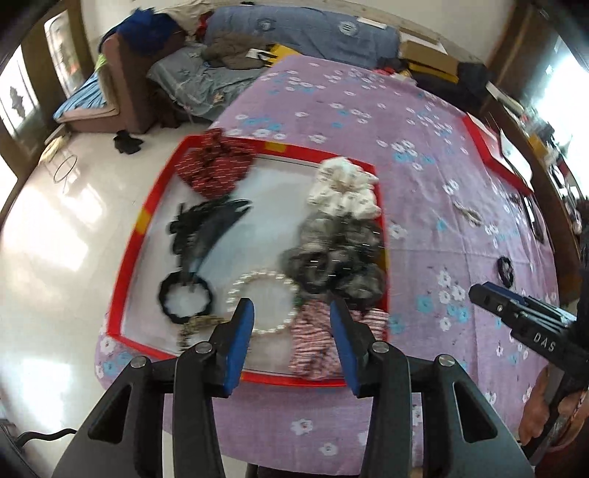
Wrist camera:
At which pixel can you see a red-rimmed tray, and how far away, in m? <127, 257>, 0.185 m
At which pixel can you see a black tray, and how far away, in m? This image doesn't seem to have a black tray in it.
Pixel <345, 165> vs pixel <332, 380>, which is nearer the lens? Pixel <332, 380>
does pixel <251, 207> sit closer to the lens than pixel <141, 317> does No
